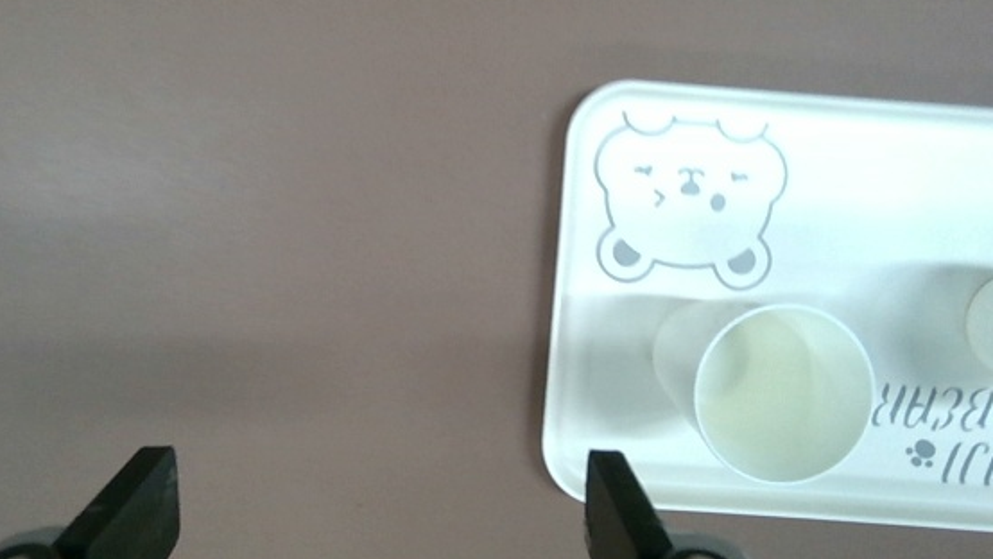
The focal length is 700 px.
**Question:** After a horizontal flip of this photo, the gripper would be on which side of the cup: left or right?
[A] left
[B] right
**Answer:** B

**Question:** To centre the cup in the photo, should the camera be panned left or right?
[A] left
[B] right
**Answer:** B

